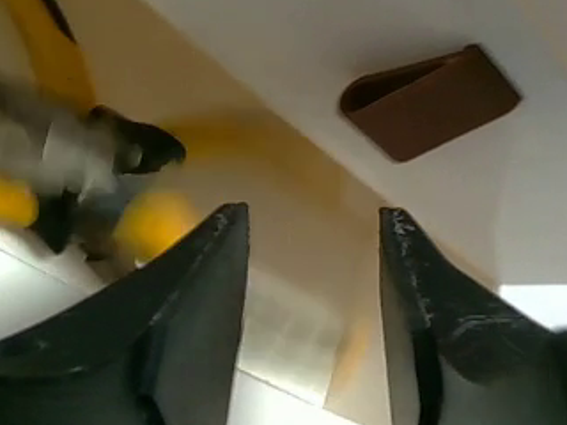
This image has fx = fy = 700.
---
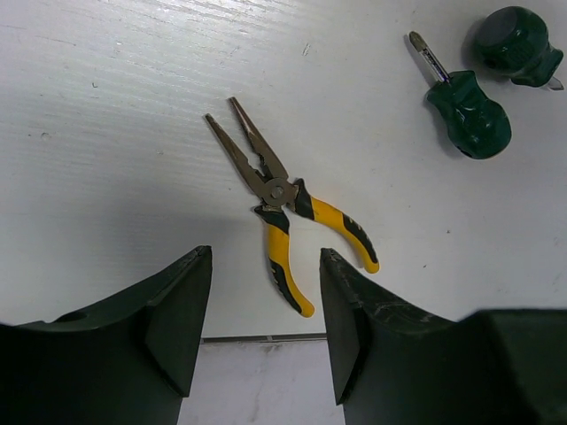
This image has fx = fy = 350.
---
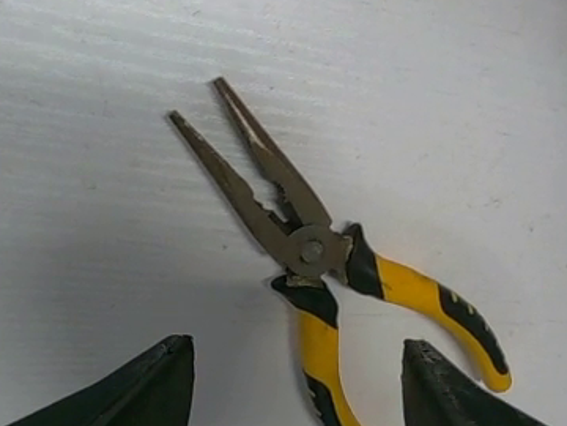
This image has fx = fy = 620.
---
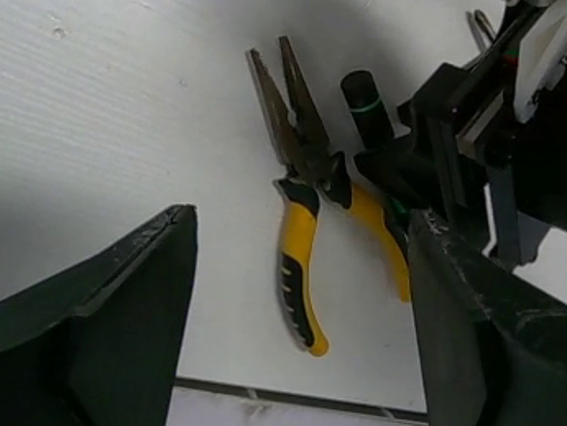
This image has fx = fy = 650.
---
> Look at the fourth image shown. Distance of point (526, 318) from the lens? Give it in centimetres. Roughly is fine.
The depth of point (526, 318) is 8 cm.
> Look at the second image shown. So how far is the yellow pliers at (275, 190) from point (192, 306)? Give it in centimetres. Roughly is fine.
As the crow flies, the yellow pliers at (275, 190) to point (192, 306) is 11 cm.
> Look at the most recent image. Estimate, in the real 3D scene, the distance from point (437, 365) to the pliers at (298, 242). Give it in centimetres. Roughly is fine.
The Euclidean distance from point (437, 365) to the pliers at (298, 242) measures 21 cm.
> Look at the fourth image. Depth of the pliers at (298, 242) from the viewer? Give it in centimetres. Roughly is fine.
Seen from the camera, the pliers at (298, 242) lies at a depth of 32 cm.
